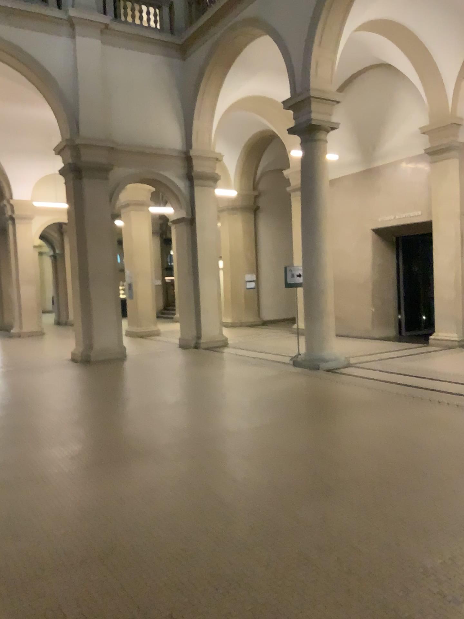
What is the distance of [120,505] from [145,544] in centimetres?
61

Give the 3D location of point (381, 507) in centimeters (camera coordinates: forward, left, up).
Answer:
(348, -101, -138)

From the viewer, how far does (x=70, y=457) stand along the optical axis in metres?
4.70

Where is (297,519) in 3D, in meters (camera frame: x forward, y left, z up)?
(3.35, -0.43, -1.41)

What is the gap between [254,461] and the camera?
14.4 ft

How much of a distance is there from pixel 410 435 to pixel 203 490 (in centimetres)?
215

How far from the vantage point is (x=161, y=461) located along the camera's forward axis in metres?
4.49

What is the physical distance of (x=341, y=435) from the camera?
494 cm

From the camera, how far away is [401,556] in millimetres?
2885

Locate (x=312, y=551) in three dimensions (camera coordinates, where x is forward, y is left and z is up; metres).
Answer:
(2.97, -0.46, -1.43)

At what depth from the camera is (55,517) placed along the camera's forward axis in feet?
11.6

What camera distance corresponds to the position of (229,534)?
3.19 m

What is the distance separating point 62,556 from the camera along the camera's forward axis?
303 centimetres

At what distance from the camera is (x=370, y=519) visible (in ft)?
10.9
